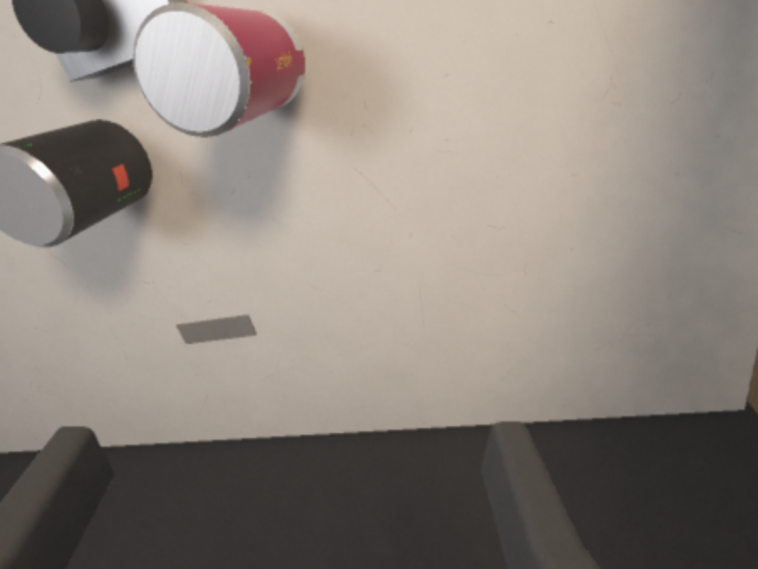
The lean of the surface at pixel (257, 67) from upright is 0°.
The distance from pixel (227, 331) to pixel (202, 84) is 29.3 cm.
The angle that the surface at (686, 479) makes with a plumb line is 0°.
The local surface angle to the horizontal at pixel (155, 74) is 0°.
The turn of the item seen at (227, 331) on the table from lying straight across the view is 13°.
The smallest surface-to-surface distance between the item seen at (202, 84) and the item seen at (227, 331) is 20.8 cm.
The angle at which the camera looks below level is 60°.
